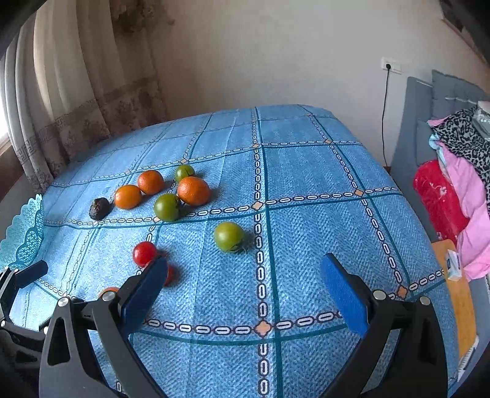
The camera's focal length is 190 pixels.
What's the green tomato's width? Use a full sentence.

The green tomato is roughly 2.9 centimetres across.

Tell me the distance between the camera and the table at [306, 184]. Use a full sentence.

Relative to the camera, the table sits at a depth of 22.1 centimetres.

